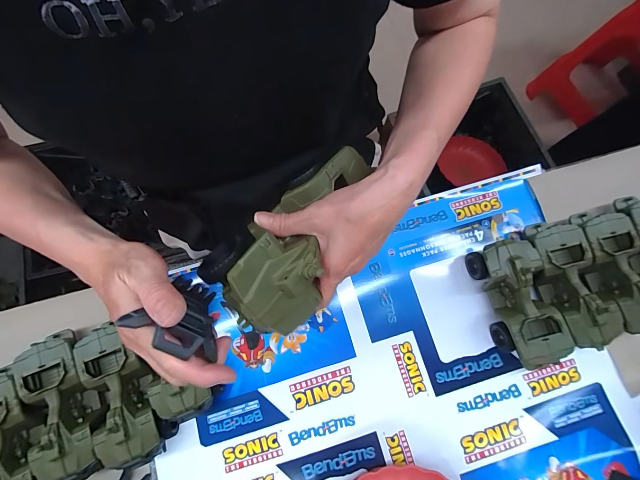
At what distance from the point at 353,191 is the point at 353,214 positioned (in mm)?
18

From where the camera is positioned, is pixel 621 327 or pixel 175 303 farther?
pixel 621 327

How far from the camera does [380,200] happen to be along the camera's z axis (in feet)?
0.756

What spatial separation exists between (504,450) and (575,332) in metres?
0.201

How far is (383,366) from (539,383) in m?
0.237

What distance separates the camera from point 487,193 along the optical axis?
1.800 ft

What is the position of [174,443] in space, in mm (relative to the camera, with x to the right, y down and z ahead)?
(-212, 295, 453)

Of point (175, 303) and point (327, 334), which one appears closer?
point (175, 303)

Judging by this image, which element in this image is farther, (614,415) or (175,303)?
(614,415)

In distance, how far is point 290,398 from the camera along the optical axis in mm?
472

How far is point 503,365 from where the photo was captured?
484 mm

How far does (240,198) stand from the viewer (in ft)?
0.981

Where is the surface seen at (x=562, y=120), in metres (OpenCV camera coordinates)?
(0.997, -0.491, 1.285)

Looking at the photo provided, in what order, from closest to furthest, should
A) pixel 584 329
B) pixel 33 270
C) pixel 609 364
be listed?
pixel 584 329 < pixel 609 364 < pixel 33 270

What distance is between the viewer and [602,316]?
1.387 feet

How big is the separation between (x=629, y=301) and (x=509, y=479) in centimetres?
30.9

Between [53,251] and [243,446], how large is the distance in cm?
37.1

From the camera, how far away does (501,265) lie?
1.496ft

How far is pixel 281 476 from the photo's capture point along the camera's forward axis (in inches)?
17.70

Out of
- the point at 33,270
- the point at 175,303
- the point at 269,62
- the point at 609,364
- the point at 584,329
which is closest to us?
the point at 175,303

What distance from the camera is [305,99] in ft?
0.782

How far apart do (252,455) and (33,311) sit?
37.52 inches

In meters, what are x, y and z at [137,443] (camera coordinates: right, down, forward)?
(-0.233, 0.259, 0.398)
